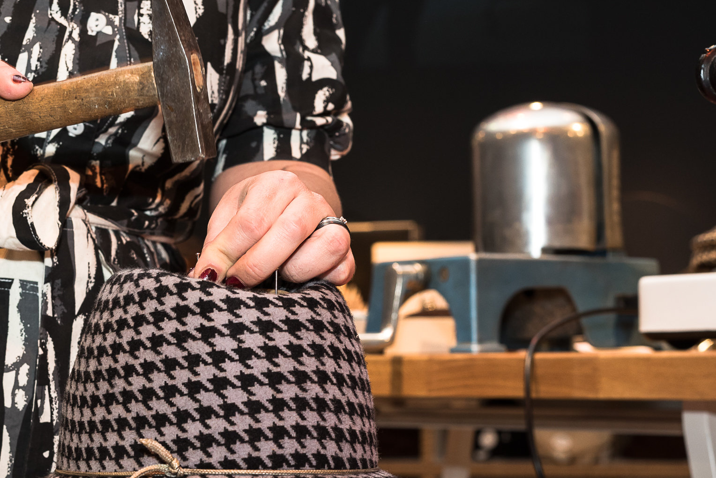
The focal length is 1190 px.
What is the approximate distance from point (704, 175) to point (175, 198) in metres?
3.77

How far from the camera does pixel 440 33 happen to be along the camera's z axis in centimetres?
491

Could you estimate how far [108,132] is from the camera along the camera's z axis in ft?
2.76

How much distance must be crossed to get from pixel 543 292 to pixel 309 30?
1061 mm

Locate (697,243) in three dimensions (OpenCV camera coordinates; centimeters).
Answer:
(56, 1, 204)

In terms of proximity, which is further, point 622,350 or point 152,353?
point 622,350

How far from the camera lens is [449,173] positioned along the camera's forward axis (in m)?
4.84

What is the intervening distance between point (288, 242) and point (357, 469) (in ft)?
0.51

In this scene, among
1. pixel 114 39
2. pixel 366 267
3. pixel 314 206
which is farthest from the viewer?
pixel 366 267

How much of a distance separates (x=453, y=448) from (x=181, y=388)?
2488mm

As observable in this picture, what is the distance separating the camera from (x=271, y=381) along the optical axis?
0.51 metres

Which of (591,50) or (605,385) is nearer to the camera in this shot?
(605,385)

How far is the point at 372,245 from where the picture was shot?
3352 millimetres

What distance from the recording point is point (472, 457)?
14.7 ft

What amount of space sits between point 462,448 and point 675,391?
1.47m

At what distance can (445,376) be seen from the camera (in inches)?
68.7

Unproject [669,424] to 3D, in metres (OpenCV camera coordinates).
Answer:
(0.51, 0.30, 1.98)

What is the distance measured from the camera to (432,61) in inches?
193

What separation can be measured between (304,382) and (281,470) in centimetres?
4

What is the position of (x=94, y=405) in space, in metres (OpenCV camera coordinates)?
(-0.12, 0.08, 0.53)

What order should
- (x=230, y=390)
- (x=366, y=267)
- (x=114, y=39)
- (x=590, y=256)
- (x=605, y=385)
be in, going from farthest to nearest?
(x=366, y=267)
(x=590, y=256)
(x=605, y=385)
(x=114, y=39)
(x=230, y=390)

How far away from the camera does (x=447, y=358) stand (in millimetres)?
1740

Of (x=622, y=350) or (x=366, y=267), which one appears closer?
(x=622, y=350)
